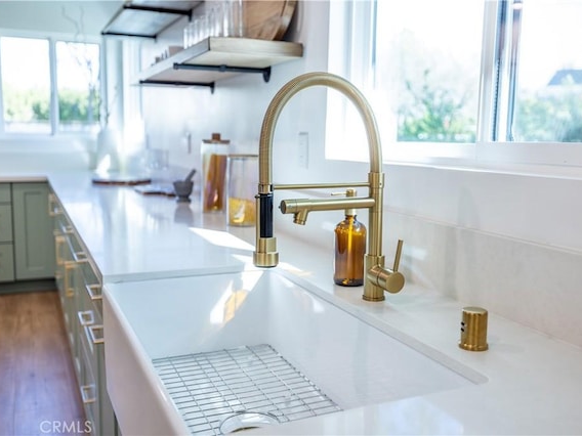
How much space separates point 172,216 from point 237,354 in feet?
3.60

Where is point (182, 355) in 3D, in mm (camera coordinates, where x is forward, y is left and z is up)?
(1363, 245, -312)

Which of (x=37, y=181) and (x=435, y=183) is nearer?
(x=435, y=183)

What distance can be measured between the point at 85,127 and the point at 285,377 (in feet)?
15.1

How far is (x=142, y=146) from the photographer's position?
15.1 feet

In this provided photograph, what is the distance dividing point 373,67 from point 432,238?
2.26 ft

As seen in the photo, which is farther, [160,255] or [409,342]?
[160,255]

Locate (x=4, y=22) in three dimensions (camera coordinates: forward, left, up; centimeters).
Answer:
(488, 231, 158)

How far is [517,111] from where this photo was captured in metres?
1.25

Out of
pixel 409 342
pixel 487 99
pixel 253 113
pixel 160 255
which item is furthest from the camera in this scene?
pixel 253 113

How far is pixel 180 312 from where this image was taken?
140cm

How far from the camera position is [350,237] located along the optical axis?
133 cm

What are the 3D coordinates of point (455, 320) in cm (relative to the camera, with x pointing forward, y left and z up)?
(111, -31, -19)

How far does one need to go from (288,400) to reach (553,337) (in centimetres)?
49

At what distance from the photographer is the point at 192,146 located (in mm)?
3341

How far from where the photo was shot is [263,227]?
113 cm

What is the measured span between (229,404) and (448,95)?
920mm

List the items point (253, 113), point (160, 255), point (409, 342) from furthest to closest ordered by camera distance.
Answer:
1. point (253, 113)
2. point (160, 255)
3. point (409, 342)

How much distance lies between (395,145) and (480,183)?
52 centimetres

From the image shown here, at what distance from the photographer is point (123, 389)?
1.10 metres

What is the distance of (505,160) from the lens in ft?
4.06

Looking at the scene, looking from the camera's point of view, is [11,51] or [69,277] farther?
[11,51]

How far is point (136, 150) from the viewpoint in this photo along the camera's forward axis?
477 centimetres
